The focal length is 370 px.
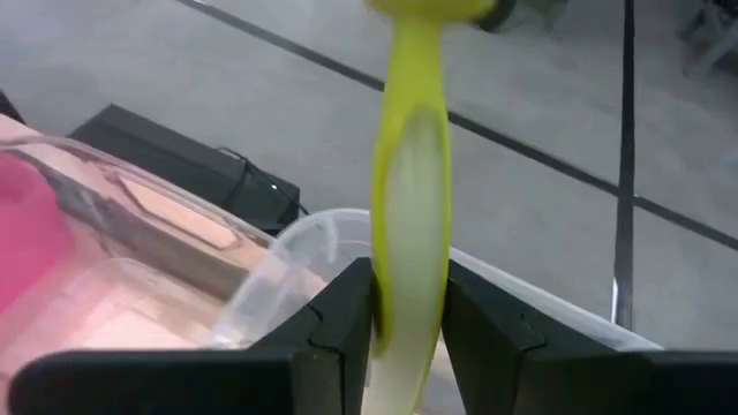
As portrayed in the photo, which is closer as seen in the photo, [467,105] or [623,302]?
[623,302]

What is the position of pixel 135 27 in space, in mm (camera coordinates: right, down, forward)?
(-1107, -863, 1757)

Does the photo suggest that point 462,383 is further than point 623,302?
No

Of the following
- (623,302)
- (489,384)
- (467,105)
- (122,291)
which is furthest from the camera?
(467,105)

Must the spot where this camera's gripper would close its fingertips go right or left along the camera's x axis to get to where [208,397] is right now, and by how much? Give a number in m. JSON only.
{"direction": "left", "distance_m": 0.026}

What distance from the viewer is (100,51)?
162.7 centimetres

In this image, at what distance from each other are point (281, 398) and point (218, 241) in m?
0.251

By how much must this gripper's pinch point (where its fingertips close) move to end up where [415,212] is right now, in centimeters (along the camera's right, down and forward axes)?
(0.1, -1.7, -2.0)

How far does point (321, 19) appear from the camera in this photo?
2.041m

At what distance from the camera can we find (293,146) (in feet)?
4.933

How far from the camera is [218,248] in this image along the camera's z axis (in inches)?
10.40

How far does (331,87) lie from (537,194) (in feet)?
3.395

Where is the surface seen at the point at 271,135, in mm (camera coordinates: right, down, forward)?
(-392, -297, 1518)

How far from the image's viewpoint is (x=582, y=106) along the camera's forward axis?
1957 millimetres

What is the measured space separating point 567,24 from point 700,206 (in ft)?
4.771

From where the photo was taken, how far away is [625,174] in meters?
1.708

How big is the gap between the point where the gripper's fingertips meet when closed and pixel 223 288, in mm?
195

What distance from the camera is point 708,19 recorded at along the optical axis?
2.462m

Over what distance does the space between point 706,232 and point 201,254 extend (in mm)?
2053

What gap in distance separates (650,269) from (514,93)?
1021 millimetres

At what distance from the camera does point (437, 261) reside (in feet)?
0.297

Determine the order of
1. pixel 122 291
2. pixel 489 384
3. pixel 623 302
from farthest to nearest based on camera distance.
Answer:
pixel 623 302 → pixel 122 291 → pixel 489 384

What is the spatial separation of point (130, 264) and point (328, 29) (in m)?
2.000

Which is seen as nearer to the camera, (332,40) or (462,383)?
(462,383)

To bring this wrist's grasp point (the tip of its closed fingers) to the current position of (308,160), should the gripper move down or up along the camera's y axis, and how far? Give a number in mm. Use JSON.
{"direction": "up", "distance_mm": 206}

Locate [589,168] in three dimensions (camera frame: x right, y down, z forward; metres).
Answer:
(1.013, -0.179, 1.688)

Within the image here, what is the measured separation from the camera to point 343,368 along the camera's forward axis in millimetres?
58
